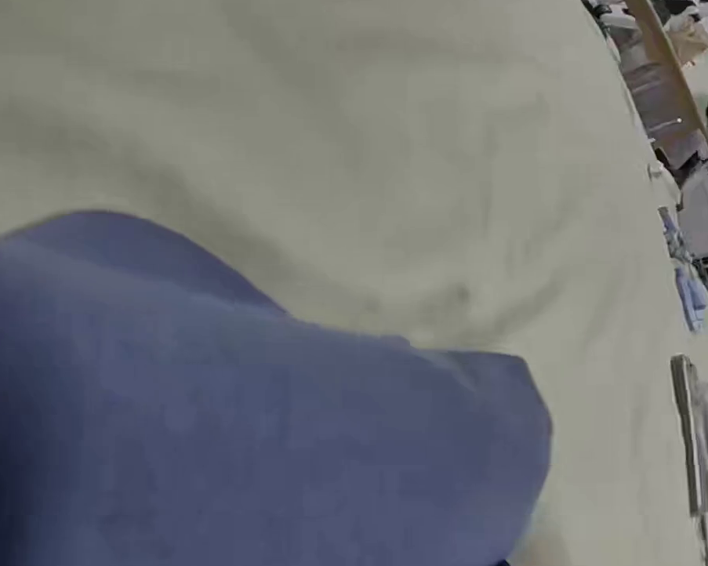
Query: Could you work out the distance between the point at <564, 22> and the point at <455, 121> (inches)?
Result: 17.3 in
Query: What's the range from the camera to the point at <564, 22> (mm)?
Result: 467 mm
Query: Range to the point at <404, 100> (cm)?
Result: 16.3 cm
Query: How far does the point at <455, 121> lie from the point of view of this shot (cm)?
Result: 18.4 cm
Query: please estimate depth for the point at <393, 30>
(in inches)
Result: 6.9 in
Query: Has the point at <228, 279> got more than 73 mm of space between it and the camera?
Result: yes
